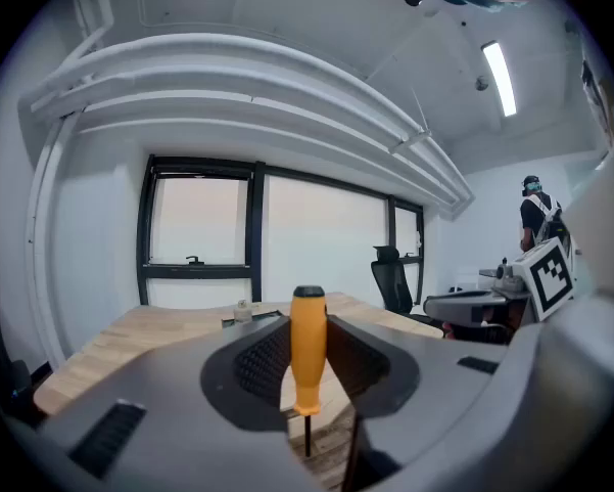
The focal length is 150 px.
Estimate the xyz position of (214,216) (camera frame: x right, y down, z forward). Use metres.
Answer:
(-0.674, -0.214, 1.004)

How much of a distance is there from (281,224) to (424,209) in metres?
2.325

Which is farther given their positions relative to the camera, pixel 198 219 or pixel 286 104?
pixel 198 219

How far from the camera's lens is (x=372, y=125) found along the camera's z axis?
0.870 m

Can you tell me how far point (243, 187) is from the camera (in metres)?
1.091

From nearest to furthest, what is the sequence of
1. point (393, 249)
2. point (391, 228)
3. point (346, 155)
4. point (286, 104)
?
point (286, 104), point (346, 155), point (393, 249), point (391, 228)

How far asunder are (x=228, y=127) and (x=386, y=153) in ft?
4.398

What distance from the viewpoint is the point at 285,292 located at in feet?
4.131

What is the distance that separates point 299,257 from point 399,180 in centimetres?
135.9

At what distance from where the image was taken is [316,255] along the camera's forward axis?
138.3 cm

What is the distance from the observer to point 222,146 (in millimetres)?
831

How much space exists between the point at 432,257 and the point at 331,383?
100.41 inches

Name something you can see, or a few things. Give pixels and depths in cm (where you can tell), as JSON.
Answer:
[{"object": "screwdriver", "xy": [309, 350], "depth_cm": 9.6}, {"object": "person", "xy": [537, 213]}]

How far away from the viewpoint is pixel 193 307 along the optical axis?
92.2 cm

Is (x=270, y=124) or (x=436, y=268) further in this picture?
(x=436, y=268)

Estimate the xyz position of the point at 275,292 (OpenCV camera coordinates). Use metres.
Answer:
(-0.259, 0.379, 1.222)

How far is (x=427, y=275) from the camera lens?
6.750 feet

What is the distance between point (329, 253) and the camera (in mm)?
1446
